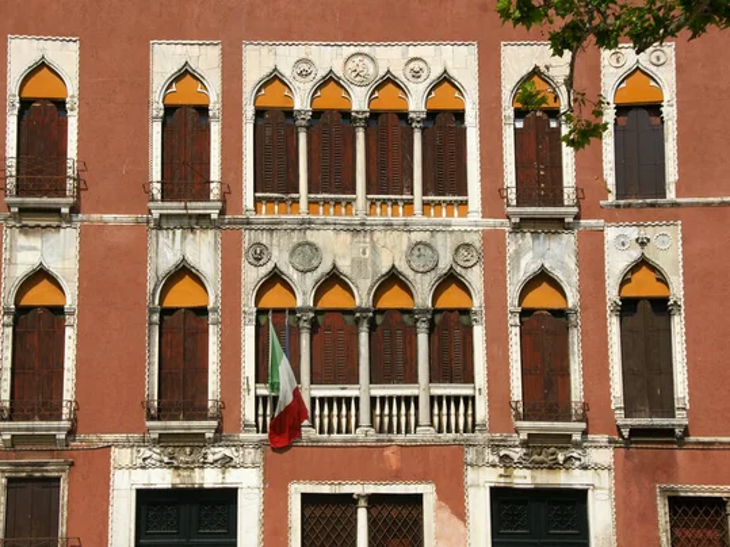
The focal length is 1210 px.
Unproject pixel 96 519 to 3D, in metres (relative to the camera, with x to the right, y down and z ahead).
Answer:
(-4.57, 4.19, 20.60)

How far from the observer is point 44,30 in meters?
21.9

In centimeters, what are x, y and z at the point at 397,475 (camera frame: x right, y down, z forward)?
(56, 350, 2089)

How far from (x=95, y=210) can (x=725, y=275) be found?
11.2 m

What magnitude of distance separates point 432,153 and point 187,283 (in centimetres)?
503

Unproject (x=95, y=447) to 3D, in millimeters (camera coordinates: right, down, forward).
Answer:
(-4634, 2992, 20784)

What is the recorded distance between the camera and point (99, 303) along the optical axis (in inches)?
834

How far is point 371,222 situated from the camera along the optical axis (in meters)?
21.7

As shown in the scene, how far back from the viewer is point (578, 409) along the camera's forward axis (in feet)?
69.1

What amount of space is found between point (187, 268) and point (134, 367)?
197 cm

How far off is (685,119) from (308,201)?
7002 mm

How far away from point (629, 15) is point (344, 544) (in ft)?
33.7

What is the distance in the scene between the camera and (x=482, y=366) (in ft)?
69.9

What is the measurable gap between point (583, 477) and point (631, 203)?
4.93 m

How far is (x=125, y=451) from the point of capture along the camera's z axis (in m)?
20.8

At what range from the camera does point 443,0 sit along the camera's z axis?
73.4ft

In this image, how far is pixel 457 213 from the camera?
21.9 metres

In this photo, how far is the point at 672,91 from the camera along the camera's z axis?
22.0 metres
